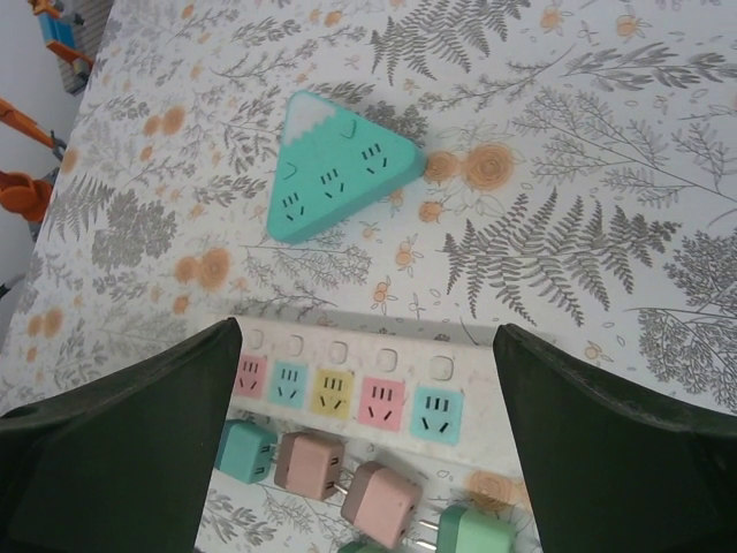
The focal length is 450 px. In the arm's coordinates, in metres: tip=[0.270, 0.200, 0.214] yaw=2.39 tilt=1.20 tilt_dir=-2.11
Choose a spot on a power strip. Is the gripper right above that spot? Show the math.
Power strip: at (416, 396)
Going straight down, the gripper lands at: (502, 371)
Error right in the picture ≈ -0.053 m
Error up in the picture ≈ -0.018 m
Picture right, in the arm's axes = (cos(yaw), sin(yaw)) = (cos(2.39), sin(2.39)) = (-0.731, 0.683)
Picture up, in the arm's axes = (-sin(yaw), cos(yaw)) = (-0.683, -0.731)
Move = error right · picture right + error up · picture up = -0.053 · (-0.731, 0.683) + (-0.018) · (-0.683, -0.731) = (0.051, -0.023) m
New position = tip + move = (0.270, 0.200) + (0.051, -0.023) = (0.321, 0.177) m
Length of the move = √(0.051² + (-0.023)²) = 0.056 m
Lined up (within 0.02 m)? 0.056 ≥ 0.02, so no
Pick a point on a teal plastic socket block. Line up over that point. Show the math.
Teal plastic socket block: at (341, 161)
Going straight down, the gripper lands at: (502, 371)
Error right in the picture ≈ -0.111 m
Error up in the picture ≈ 0.173 m
Picture right, in the arm's axes = (cos(yaw), sin(yaw)) = (cos(2.39), sin(2.39)) = (-0.731, 0.683)
Picture up, in the arm's axes = (-sin(yaw), cos(yaw)) = (-0.683, -0.731)
Move = error right · picture right + error up · picture up = -0.111 · (-0.731, 0.683) + 0.173 · (-0.683, -0.731) = (-0.037, -0.202) m
New position = tip + move = (0.270, 0.200) + (-0.037, -0.202) = (0.233, -0.002) m
Length of the move = √((-0.037)² + (-0.202)²) = 0.205 m
Lined up before moving (within 0.02 m)? 0.205 ≥ 0.02, so no
